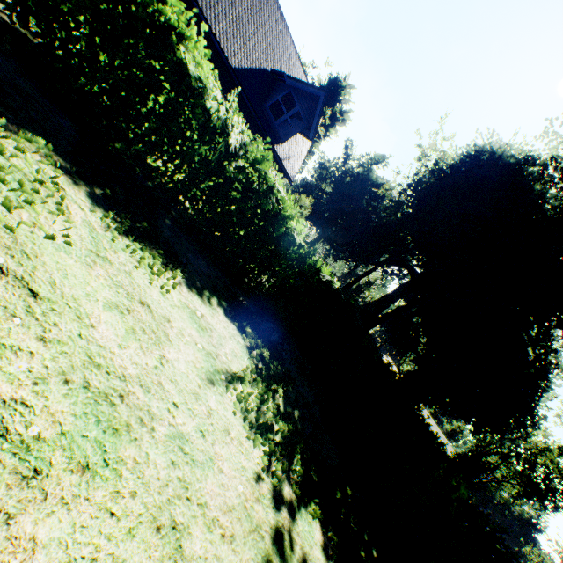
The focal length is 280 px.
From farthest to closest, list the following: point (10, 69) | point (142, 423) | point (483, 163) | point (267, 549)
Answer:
1. point (483, 163)
2. point (10, 69)
3. point (267, 549)
4. point (142, 423)

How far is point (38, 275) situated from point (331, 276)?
25.3 ft

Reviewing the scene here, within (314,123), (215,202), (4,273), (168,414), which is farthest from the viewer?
(314,123)

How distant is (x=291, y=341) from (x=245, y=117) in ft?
36.5

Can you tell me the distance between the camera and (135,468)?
2139mm

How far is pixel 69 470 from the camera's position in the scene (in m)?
1.78

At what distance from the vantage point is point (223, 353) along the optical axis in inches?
178

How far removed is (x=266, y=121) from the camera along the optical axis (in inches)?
559

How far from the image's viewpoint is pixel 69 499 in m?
1.71

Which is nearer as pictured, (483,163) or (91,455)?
(91,455)

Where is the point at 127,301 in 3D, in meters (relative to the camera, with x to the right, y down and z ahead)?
(-1.71, 0.22, 3.13)

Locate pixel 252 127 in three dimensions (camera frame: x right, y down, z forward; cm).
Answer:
(-148, -774, 1412)

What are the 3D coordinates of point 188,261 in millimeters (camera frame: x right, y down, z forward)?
(-1768, -377, 5363)

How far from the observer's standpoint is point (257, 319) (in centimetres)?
718

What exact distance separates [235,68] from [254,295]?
10.6m

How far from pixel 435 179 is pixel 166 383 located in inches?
1645

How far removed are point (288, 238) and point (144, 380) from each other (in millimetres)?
4979

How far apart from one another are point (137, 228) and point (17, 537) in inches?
137

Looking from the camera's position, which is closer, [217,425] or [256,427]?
[217,425]

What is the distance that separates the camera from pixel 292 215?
259 inches

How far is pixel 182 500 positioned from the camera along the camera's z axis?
233 centimetres

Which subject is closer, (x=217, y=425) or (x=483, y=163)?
(x=217, y=425)

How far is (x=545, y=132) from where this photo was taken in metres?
27.8
